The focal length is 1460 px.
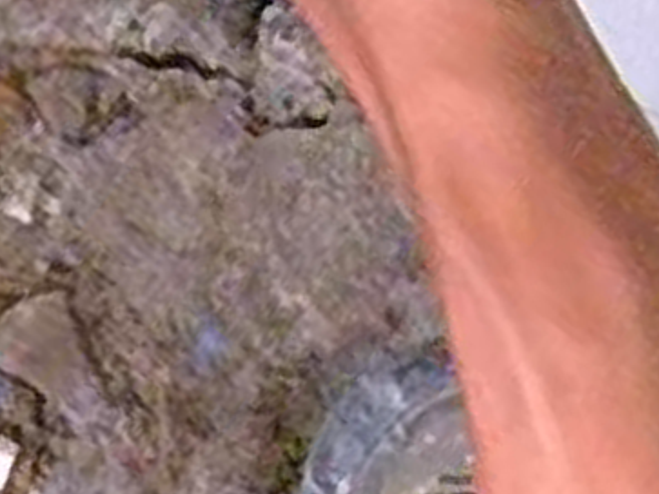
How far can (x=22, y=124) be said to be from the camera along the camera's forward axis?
1.445ft

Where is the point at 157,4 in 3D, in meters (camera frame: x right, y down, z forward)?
(-0.052, -0.073, 0.451)

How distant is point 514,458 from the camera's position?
0.209 metres

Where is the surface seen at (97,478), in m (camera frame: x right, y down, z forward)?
(-0.058, 0.059, 0.388)

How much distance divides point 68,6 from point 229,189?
0.276 ft

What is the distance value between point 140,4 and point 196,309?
0.335ft

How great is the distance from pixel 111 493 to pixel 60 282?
64 mm

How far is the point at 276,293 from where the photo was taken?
40.9 centimetres

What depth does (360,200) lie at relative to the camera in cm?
41.2

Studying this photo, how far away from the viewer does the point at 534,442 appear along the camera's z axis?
0.677 feet

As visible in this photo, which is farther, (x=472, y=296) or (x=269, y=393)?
(x=269, y=393)

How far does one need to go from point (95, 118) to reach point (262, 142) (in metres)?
0.050

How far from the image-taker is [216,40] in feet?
1.475

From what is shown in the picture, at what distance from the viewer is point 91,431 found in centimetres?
39.4

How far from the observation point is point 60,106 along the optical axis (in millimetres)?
442

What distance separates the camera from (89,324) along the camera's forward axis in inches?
16.12

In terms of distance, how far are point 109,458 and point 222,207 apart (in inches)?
3.02

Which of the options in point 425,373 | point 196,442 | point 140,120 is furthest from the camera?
point 140,120

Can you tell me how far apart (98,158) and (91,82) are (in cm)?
2.6

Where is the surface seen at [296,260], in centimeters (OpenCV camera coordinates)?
(-0.9, 0.4, 41.1)

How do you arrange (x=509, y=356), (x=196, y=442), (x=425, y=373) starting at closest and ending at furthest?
(x=509, y=356) → (x=425, y=373) → (x=196, y=442)

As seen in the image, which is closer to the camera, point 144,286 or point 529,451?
point 529,451
